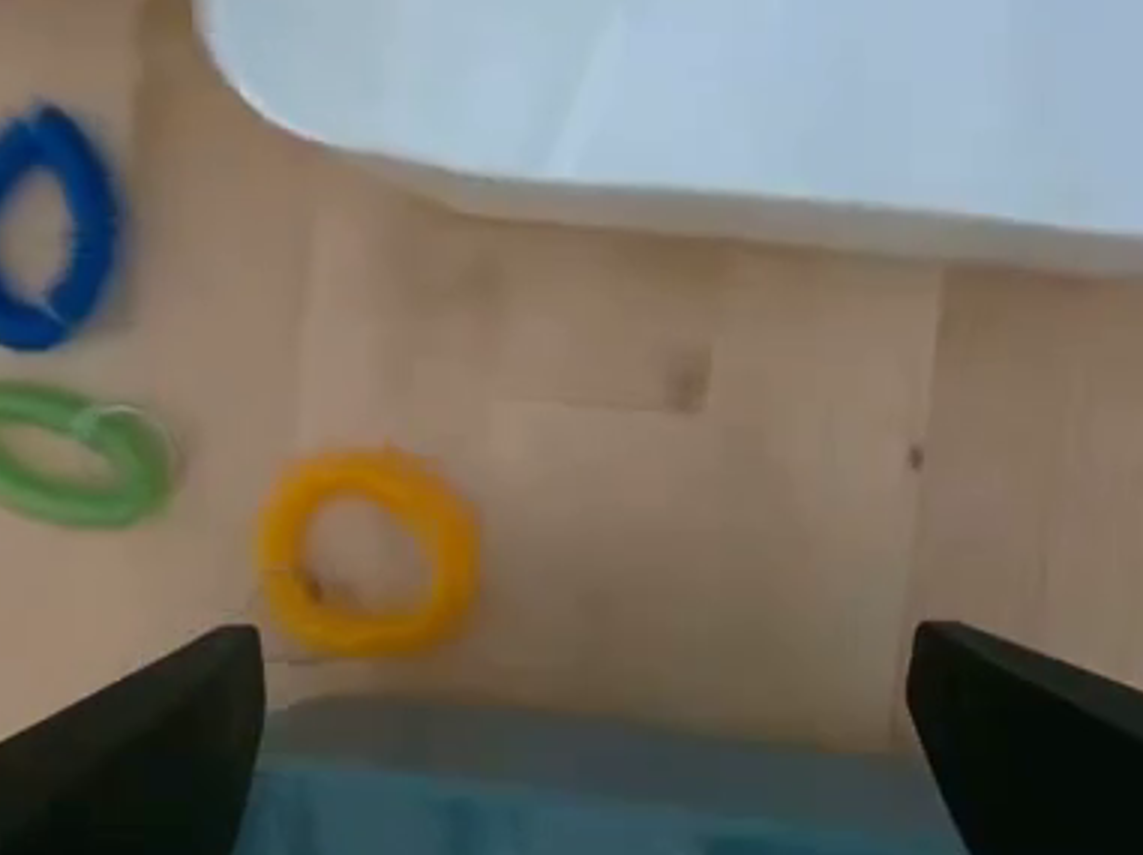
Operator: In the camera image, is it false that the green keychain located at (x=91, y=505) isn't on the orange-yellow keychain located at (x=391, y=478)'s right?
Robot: no
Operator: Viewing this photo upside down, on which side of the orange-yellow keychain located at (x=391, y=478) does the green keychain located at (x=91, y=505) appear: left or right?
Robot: right
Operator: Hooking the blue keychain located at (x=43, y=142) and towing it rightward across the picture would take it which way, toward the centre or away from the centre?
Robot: toward the centre
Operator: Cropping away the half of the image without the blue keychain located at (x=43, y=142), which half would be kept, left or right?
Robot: left
